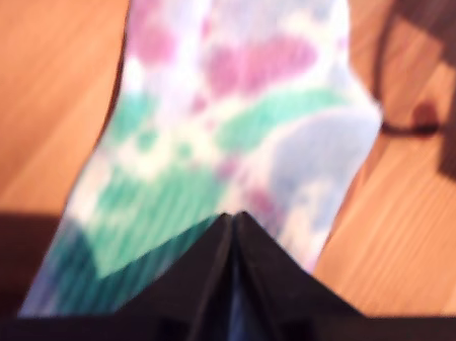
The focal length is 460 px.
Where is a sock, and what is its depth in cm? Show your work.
Position in the image: (244, 113)
Edge pixels: (122, 80), (368, 151)
Size in pixels = √((368 - 122)² + (151 - 80)²) = 256 px
Real size ≈ 8.2 cm
Depth = focal length · real size / size in pixels = 460 · 8.2 / 256 = 14.7 cm
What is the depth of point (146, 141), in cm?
14.0
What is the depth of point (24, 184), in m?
0.14
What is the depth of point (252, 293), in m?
0.10
